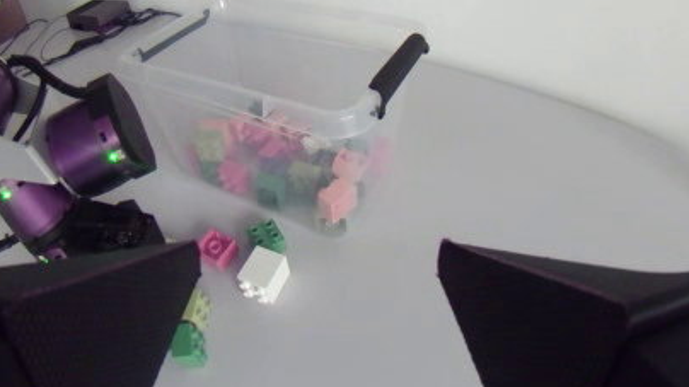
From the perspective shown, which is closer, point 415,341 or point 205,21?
point 415,341

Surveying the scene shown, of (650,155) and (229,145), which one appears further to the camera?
(650,155)

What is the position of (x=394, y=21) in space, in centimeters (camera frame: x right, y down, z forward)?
(5.3, -17.4, 36.5)

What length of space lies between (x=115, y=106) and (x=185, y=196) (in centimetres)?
24.4

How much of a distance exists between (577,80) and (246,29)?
52.4 cm

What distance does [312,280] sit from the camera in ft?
1.212

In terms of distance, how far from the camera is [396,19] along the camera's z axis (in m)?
0.366

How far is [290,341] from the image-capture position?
32.6 cm

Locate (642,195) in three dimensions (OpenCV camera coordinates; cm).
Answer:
(41.0, 1.6, 42.0)

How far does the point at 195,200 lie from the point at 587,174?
1.662 feet

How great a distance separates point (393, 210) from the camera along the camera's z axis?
42.6 cm

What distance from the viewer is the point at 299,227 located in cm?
41.3

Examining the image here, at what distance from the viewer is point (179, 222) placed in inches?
16.43

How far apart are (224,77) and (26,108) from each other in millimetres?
314

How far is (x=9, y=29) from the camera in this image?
1.383 meters

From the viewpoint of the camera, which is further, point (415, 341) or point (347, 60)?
point (347, 60)

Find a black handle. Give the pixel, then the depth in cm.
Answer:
(401, 69), 29.2 cm

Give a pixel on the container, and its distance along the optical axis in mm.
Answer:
(289,67), 460 mm

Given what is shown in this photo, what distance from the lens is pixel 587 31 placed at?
1.569ft
